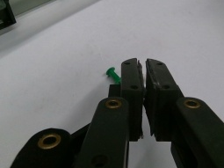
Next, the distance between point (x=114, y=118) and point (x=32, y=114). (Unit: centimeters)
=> 6.2 centimeters
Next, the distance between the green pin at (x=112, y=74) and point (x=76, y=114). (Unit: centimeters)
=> 3.4 centimeters
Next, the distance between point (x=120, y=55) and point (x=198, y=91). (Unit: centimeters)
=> 6.3 centimeters
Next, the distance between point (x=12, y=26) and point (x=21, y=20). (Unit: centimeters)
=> 0.8 centimeters
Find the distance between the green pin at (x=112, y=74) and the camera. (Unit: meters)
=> 0.126 meters
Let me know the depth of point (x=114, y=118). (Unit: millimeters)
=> 66 millimeters
